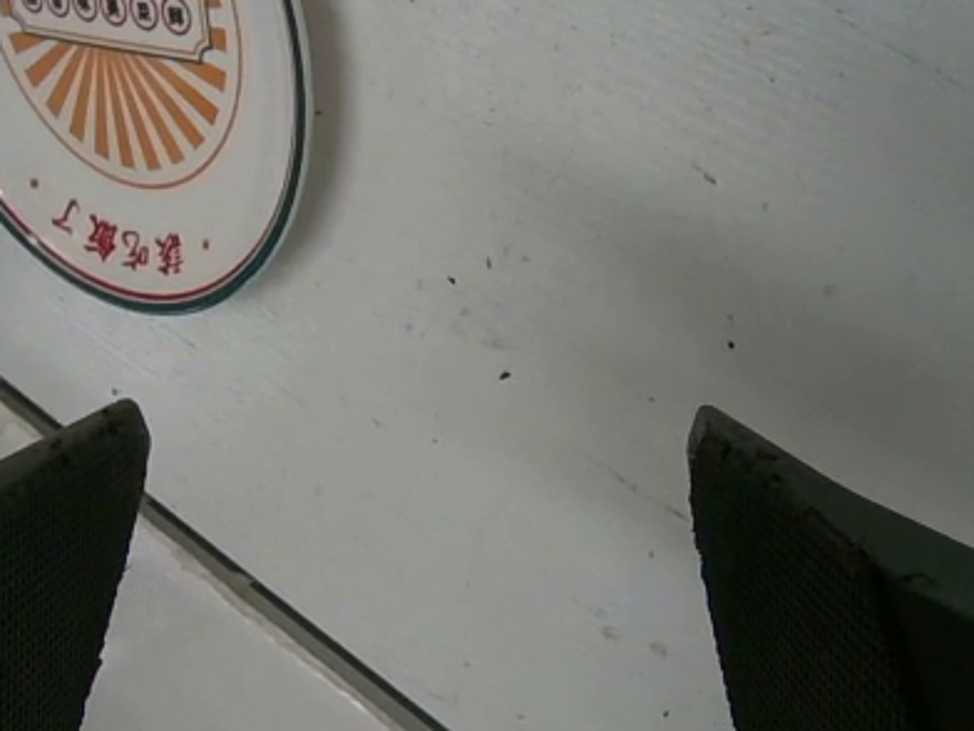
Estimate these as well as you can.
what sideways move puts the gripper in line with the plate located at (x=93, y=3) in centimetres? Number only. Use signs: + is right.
-10.5
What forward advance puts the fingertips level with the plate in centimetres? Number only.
17.8
